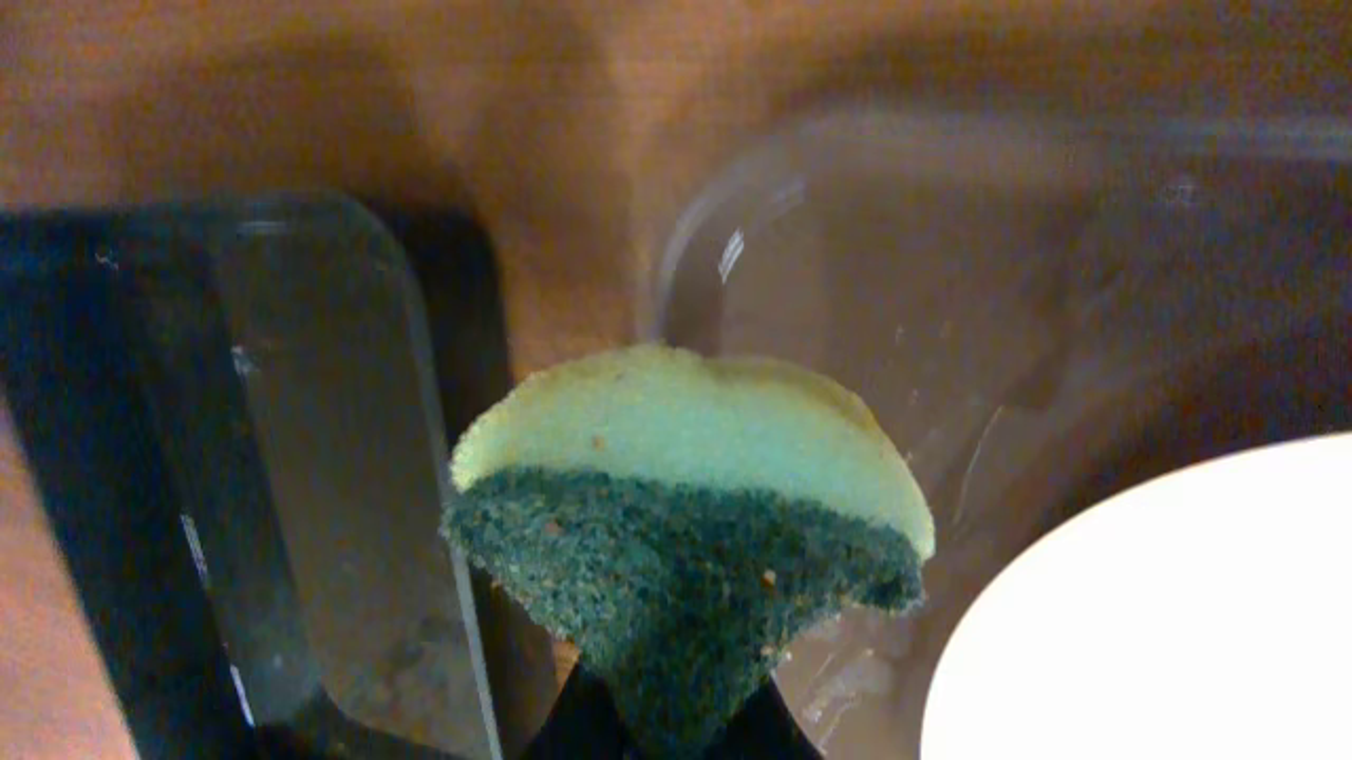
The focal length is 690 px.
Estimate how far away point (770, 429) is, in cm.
7.7
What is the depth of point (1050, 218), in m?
0.140
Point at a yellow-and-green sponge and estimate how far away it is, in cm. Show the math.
Location: (687, 507)
Edge pixels: (577, 358), (782, 650)
Apparent size = √((782 - 577)² + (650 - 358)²) = 357 px
Actual size ≈ 4.1 cm
Depth = focal length × actual size / apparent size = 690 × 4.1 / 357 = 7.9 cm
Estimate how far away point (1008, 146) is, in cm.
13.9
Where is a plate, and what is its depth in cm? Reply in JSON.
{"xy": [1162, 621], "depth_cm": 15.3}
